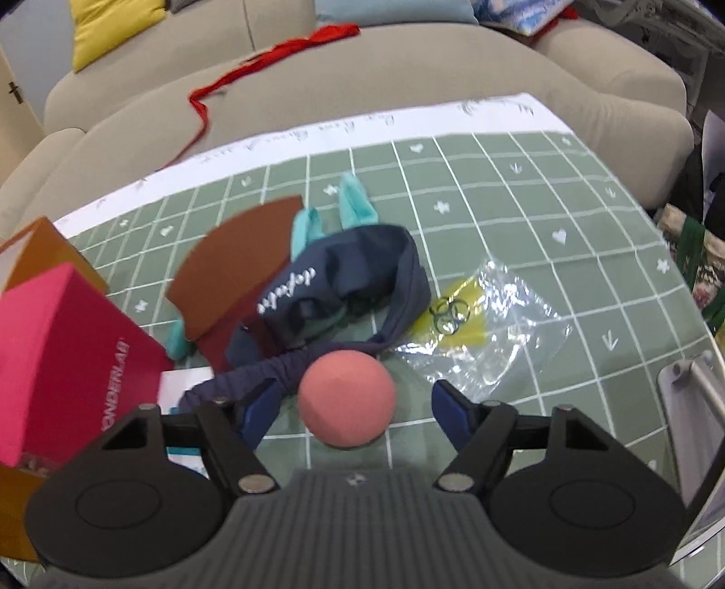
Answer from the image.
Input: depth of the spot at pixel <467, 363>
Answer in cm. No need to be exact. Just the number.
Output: 20
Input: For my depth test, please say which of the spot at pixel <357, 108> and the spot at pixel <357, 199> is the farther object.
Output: spot at pixel <357, 108>
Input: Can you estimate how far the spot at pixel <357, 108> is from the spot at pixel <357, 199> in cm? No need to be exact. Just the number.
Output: 24
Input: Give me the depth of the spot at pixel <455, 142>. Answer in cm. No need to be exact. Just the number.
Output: 32
